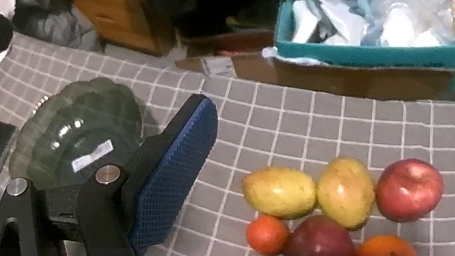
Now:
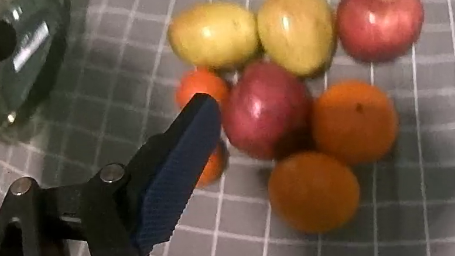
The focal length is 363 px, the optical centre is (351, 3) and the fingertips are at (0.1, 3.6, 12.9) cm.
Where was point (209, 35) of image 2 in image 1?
[279, 193]
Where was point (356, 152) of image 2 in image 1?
out of view
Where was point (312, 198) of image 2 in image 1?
out of view
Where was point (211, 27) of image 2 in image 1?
[282, 187]
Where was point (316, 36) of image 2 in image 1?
[364, 202]
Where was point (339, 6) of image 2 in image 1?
[380, 180]
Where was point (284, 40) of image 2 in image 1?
[340, 203]
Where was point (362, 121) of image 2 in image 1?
out of view
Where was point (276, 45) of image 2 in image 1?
[332, 206]
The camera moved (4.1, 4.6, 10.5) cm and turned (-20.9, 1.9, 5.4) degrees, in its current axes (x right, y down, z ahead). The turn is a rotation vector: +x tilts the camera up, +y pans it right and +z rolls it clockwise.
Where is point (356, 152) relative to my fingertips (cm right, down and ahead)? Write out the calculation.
Same point in image 1: out of view, so can't triangulate
Depth ≈ 23.7 cm
Right of the camera ≈ 0.3 cm
Down from the camera ≈ 10.3 cm
From the fingertips = (right, down, depth) − fingertips = (0.3, 10.3, 23.7) − (0.1, 3.6, 12.9) = (0.2, 6.7, 10.8) cm
Is that point where the fingertips would close? no
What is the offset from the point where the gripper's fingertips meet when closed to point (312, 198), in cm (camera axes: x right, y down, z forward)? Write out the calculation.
Same point in image 1: out of view, so can't triangulate
Depth ≈ 20.4 cm
Right of the camera ≈ -2.5 cm
Down from the camera ≈ 12.3 cm
From the fingertips = (right, down, depth) − fingertips = (-2.5, 12.3, 20.4) − (0.1, 3.6, 12.9) = (-2.6, 8.7, 7.5) cm
Is that point where the fingertips would close? no
